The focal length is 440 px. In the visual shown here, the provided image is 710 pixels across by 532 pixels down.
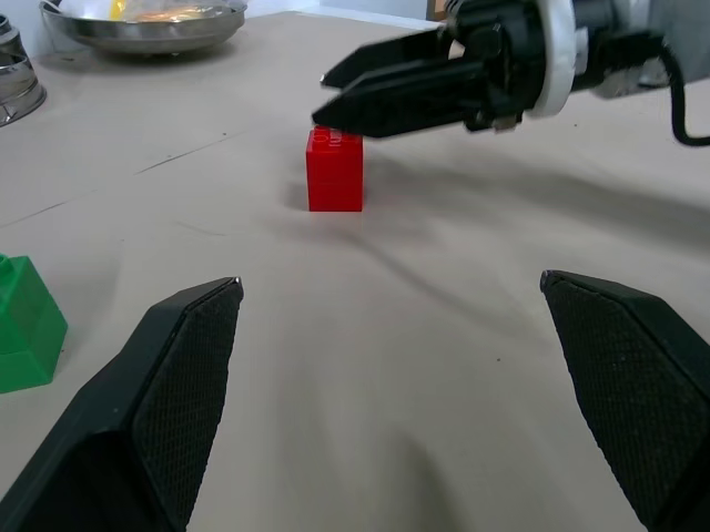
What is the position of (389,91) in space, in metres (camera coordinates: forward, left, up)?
(0.183, -0.015, 0.074)

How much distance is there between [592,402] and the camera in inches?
3.22

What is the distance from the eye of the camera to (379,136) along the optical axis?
0.201 meters

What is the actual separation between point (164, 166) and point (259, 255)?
12.7cm

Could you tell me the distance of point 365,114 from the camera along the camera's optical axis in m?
0.191

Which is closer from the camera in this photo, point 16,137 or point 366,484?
point 366,484

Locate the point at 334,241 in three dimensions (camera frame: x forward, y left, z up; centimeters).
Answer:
(24.1, 1.1, 1.5)

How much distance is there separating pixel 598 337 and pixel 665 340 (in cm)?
1.5

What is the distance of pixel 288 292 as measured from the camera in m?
0.207

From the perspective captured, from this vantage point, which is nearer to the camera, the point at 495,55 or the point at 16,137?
the point at 495,55

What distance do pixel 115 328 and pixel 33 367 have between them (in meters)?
0.035

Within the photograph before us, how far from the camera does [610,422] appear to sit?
0.249 feet

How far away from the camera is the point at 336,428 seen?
15.0 cm

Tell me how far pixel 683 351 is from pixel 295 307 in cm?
15.4

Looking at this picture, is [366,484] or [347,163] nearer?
[366,484]

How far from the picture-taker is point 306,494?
5.17 inches

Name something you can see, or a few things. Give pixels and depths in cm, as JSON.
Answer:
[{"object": "red cube", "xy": [334, 170], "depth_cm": 23.8}]

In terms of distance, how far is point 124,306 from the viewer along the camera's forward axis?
0.199 meters
